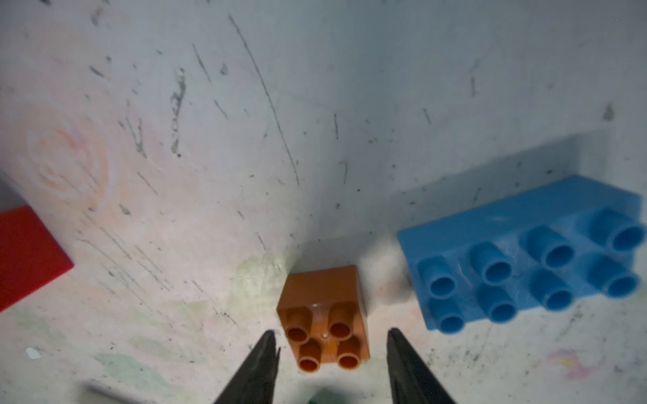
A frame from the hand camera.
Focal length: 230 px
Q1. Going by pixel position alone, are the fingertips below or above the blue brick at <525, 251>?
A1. The fingertips appear below the blue brick at <525, 251> in the image.

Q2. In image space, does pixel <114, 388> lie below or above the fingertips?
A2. Pixel <114, 388> appears below the fingertips in the picture.

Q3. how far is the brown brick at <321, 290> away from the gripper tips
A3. My estimate: 2.1 cm.

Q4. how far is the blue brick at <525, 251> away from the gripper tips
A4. My estimate: 7.7 cm.

